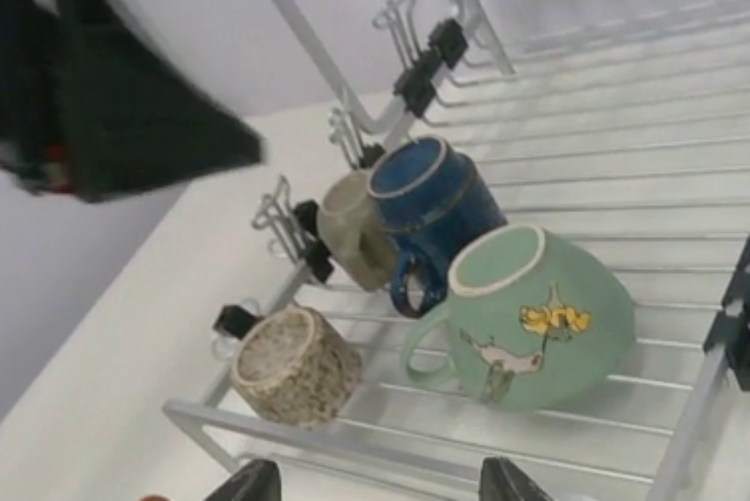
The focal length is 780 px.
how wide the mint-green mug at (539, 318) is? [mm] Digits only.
83
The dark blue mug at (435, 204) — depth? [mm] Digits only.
410
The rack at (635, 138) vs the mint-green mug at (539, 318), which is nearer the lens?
mint-green mug
